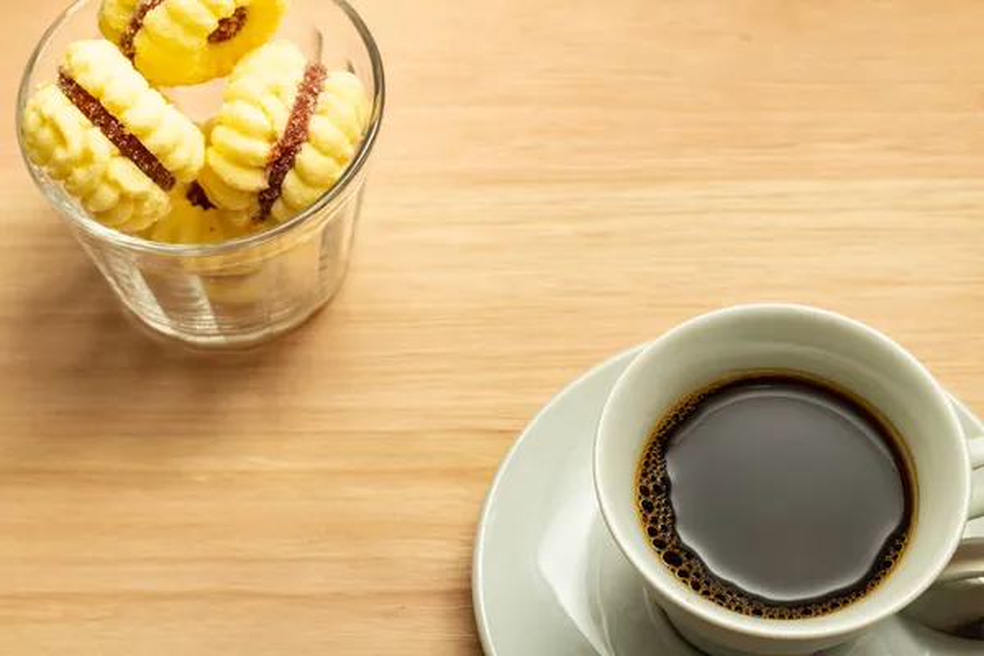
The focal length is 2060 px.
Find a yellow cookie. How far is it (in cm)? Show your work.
Pixel: (110, 138)
Endpoints: (58, 77), (169, 207)
Span in pixels = √((169 - 58)² + (207 - 77)²) = 171 px
Real span ≈ 4.1 cm
Depth = focal length · real span / span in pixels = 2060 · 4.1 / 171 = 49.4 cm
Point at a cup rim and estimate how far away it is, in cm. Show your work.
Pixel: (753, 622)
Endpoints: (615, 382), (911, 602)
Span in pixels = √((911 - 615)² + (602 - 382)²) = 369 px
Real span ≈ 7.8 cm
Depth = focal length · real span / span in pixels = 2060 · 7.8 / 369 = 43.5 cm
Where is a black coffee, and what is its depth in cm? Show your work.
Pixel: (778, 494)
Endpoints: (640, 471), (912, 520)
Span in pixels = √((912 - 640)² + (520 - 471)²) = 276 px
Real span ≈ 6.5 cm
Depth = focal length · real span / span in pixels = 2060 · 6.5 / 276 = 48.5 cm
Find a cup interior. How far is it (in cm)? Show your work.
Pixel: (814, 358)
Endpoints: (610, 397), (968, 486)
Span in pixels = √((968 - 610)² + (486 - 397)²) = 369 px
Real span ≈ 8.4 cm
Depth = focal length · real span / span in pixels = 2060 · 8.4 / 369 = 46.9 cm
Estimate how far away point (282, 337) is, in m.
0.553
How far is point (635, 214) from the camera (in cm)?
56.7
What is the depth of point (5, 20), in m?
0.602
